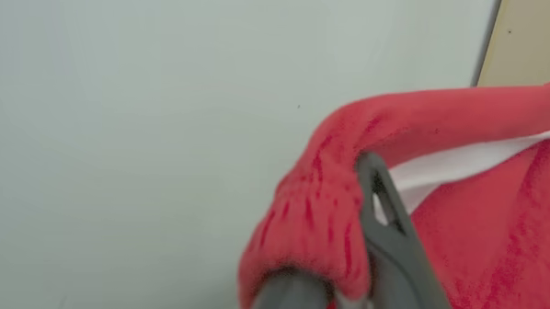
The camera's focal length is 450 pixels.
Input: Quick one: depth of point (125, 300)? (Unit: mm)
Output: 606
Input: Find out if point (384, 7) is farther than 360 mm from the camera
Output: yes
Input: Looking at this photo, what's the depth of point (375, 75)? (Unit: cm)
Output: 84.9
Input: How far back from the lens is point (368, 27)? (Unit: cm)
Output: 76.9
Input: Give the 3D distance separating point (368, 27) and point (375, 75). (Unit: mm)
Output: 112
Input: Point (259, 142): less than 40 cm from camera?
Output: no
